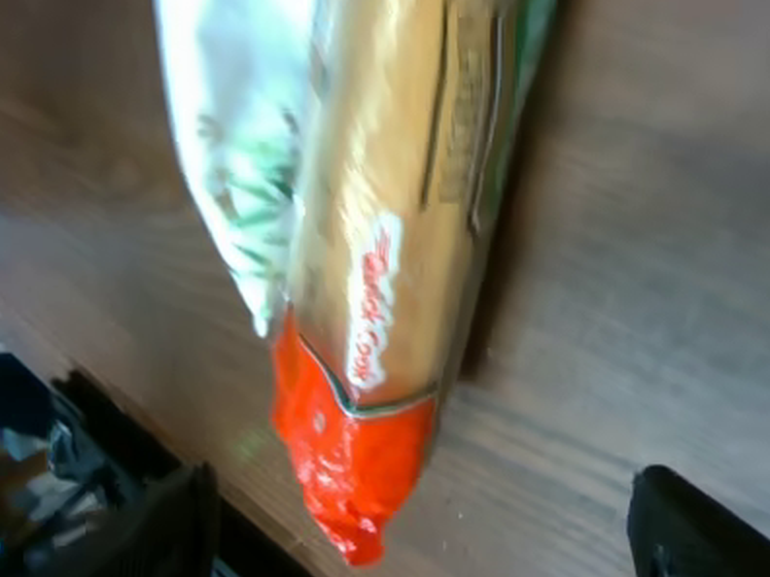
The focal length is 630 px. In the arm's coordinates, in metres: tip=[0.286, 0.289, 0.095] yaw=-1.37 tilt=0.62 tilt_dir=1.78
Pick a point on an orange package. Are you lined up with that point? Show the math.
Orange package: pixel (391, 218)
Where the gripper would land if lowered straight down: (642, 272)
Offset right in the image ≈ -0.041 m
Offset up in the image ≈ 0.023 m
Image right, in the arm's axes = (cos(yaw), sin(yaw)) = (cos(-1.37), sin(-1.37)) = (0.199, -0.980)
Image up, in the arm's axes = (-sin(yaw), cos(yaw)) = (0.980, 0.199)
Move = offset right × image right + offset up × image up = -0.041 × (0.199, -0.980) + 0.023 × (0.980, 0.199) = (0.014, 0.045) m
Goal = tip + move = (0.286, 0.289) + (0.014, 0.045) = (0.300, 0.334) m
Distance to move = √(0.014² + 0.045²) = 0.047 m
Lined up (within 0.02 m)? 0.047 ≥ 0.02, so no
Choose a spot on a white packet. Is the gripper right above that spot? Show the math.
White packet: pixel (224, 100)
Where the gripper would land if lowered straight down: (642, 272)
Offset right in the image ≈ -0.110 m
Offset up in the image ≈ 0.041 m
Image right, in the arm's axes = (cos(yaw), sin(yaw)) = (cos(-1.37), sin(-1.37)) = (0.199, -0.980)
Image up, in the arm's axes = (-sin(yaw), cos(yaw)) = (0.980, 0.199)
Move = offset right × image right + offset up × image up = -0.110 × (0.199, -0.980) + 0.041 × (0.980, 0.199) = (0.018, 0.116) m
Goal = tip + move = (0.286, 0.289) + (0.018, 0.116) = (0.304, 0.405) m
Distance to move = √(0.018² + 0.116²) = 0.117 m
Lined up (within 0.02 m)? 0.117 ≥ 0.02, so no
